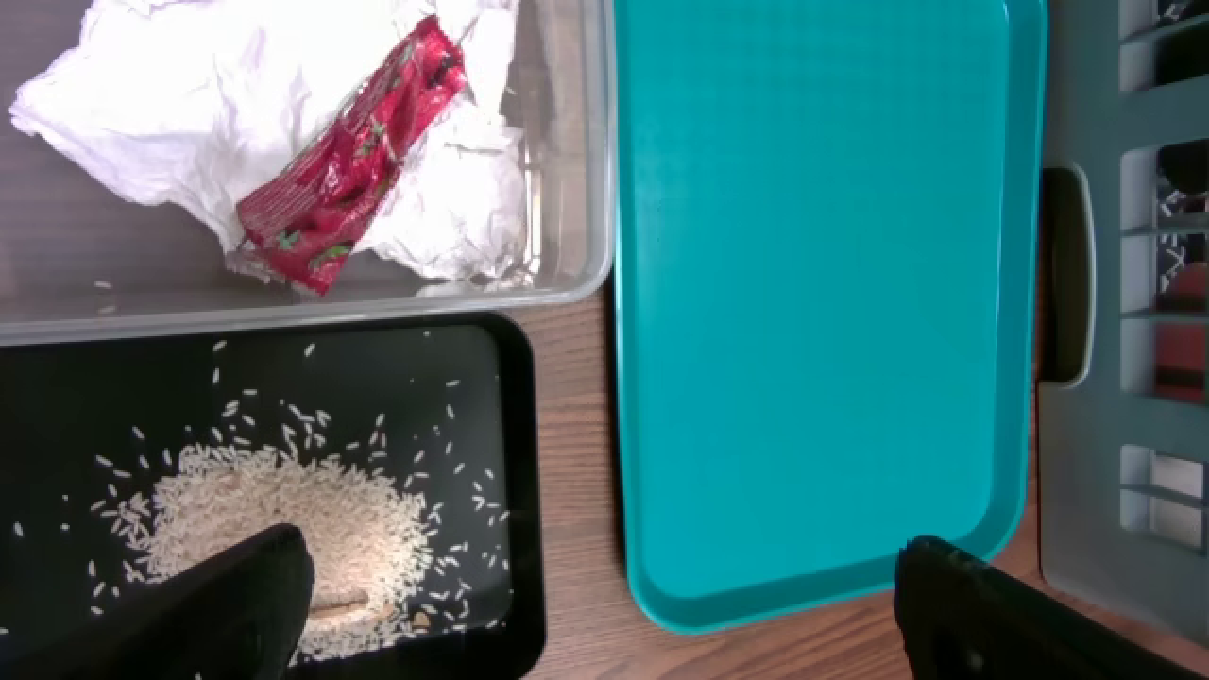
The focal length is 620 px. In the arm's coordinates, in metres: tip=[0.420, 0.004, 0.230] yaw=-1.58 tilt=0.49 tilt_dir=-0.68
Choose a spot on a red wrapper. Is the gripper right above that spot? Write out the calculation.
Red wrapper: at (308, 214)
Where the gripper would land: (461, 371)
Gap right in the picture ≈ -0.063 m
Gap up in the picture ≈ 0.071 m
Picture right, in the arm's axes = (cos(yaw), sin(yaw)) = (cos(-1.58), sin(-1.58)) = (-0.009, -1.000)
Picture up, in the arm's axes = (-sin(yaw), cos(yaw)) = (1.000, -0.009)
Move = gap right × picture right + gap up × picture up = -0.063 × (-0.009, -1.000) + 0.071 × (1.000, -0.009) = (0.072, 0.062) m
Goal = tip + move = (0.420, 0.004) + (0.072, 0.062) = (0.492, 0.066) m
Distance to move = √(0.072² + 0.062²) = 0.095 m
Lined up (within 0.02 m)? 0.095 ≥ 0.02, so no
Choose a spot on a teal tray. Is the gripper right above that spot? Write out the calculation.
Teal tray: at (828, 135)
Where the gripper would land: (461, 371)
Gap right in the picture ≈ 0.220 m
Gap up in the picture ≈ 0.139 m
Picture right, in the arm's axes = (cos(yaw), sin(yaw)) = (cos(-1.58), sin(-1.58)) = (-0.009, -1.000)
Picture up, in the arm's axes = (-sin(yaw), cos(yaw)) = (1.000, -0.009)
Move = gap right × picture right + gap up × picture up = 0.220 × (-0.009, -1.000) + 0.139 × (1.000, -0.009) = (0.137, -0.221) m
Goal = tip + move = (0.420, 0.004) + (0.137, -0.221) = (0.557, -0.217) m
Distance to move = √(0.137² + (-0.221)²) = 0.260 m
Lined up (within 0.02 m)? 0.260 ≥ 0.02, so no
